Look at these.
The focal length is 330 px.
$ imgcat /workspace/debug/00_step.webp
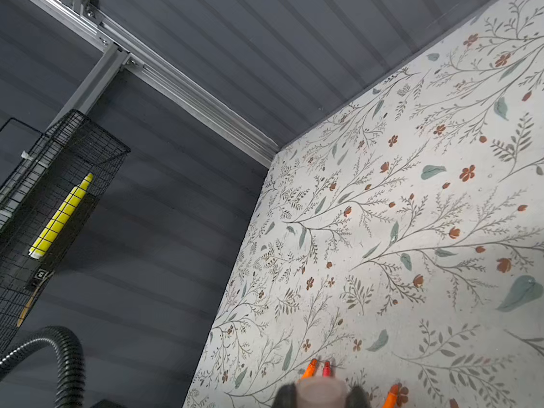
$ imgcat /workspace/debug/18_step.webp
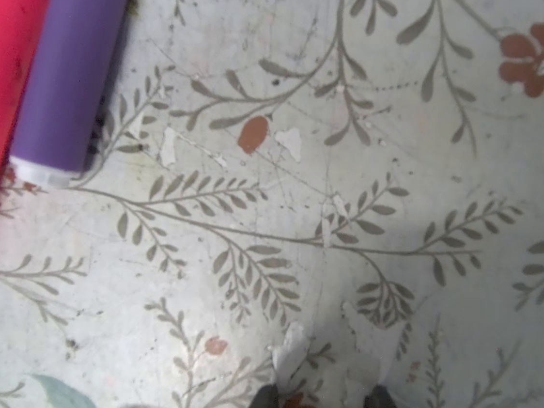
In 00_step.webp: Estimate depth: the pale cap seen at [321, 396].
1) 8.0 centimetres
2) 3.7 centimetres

1

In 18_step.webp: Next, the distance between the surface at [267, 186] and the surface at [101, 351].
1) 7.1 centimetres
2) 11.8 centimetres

1

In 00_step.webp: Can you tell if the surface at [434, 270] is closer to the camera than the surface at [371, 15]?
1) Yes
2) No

1

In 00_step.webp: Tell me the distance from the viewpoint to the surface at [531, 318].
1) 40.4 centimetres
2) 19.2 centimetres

2

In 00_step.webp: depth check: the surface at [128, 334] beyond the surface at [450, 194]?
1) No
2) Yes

2

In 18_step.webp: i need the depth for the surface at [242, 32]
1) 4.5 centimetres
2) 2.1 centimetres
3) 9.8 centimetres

3

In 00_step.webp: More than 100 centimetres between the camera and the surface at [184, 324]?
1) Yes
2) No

2

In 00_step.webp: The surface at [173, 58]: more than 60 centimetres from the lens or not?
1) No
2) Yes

2

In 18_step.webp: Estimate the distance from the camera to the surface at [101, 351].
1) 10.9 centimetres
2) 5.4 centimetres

1

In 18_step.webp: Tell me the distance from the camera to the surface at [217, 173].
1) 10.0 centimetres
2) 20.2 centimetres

1

